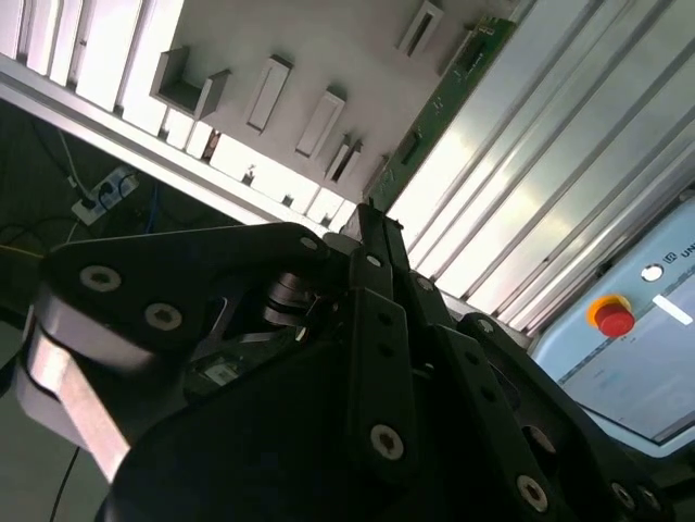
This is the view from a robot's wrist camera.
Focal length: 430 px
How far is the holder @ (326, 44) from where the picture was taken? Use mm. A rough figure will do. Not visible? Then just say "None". approx. 315 millimeters
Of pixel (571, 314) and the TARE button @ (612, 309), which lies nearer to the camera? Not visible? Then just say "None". None
